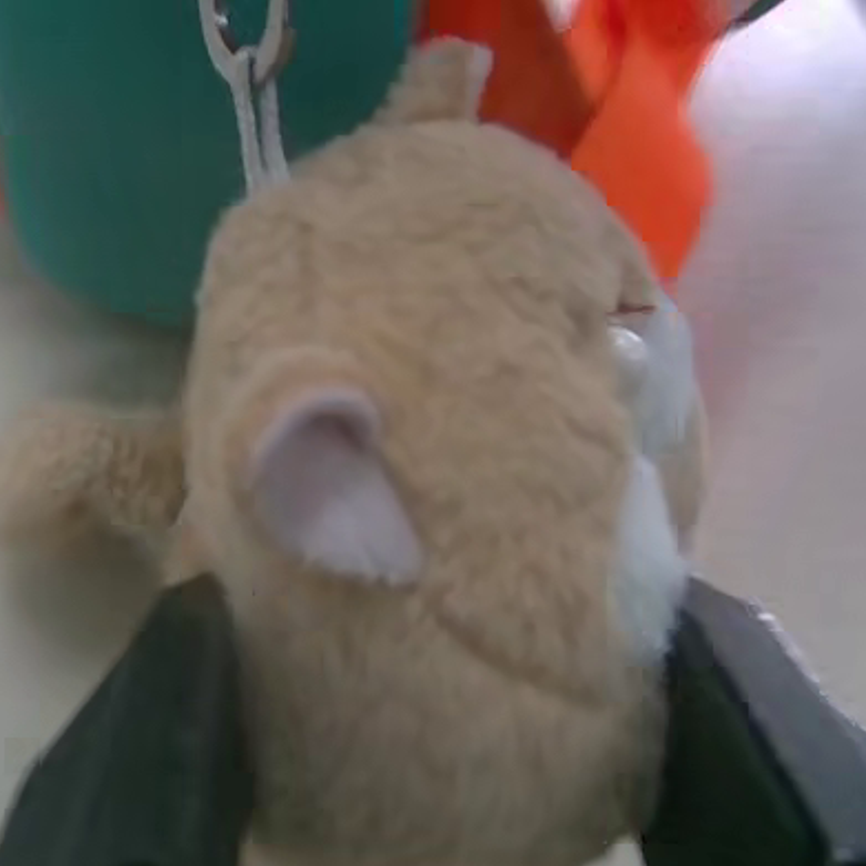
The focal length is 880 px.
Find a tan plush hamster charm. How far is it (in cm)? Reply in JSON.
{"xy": [470, 512], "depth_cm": 7.5}
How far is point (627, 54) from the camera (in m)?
0.14
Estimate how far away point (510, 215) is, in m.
0.09
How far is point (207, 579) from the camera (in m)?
0.09
